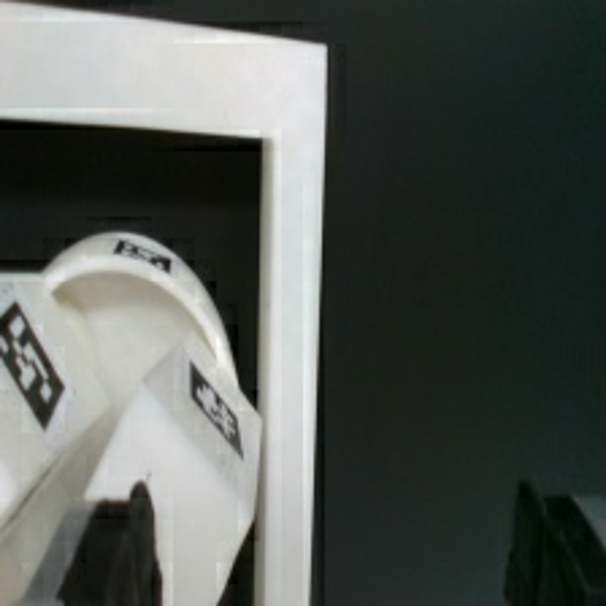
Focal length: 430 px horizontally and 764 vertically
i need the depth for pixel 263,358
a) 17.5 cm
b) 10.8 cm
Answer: a
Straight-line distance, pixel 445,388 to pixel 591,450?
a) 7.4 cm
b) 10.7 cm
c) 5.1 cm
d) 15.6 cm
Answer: b
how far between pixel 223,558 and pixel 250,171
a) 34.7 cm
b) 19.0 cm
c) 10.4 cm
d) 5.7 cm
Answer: c
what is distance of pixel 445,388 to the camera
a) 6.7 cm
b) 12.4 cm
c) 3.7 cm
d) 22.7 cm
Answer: d
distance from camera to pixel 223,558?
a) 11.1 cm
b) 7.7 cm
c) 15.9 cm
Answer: a
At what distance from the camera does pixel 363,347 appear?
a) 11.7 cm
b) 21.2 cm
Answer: b
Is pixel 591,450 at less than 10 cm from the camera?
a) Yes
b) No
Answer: b
